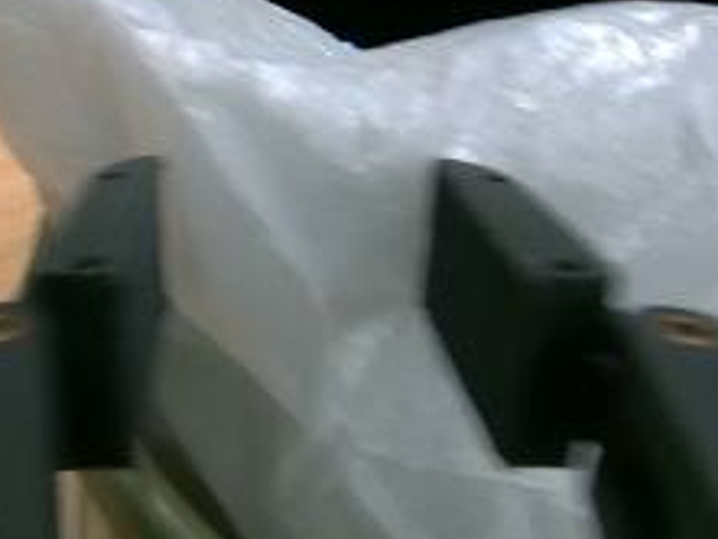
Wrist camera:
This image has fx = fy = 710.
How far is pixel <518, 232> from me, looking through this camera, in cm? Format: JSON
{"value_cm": 9.0}
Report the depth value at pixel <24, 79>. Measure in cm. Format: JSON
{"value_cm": 13.2}
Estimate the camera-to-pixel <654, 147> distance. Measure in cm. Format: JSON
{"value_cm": 15.1}
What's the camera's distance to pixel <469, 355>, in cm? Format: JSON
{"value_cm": 9.6}
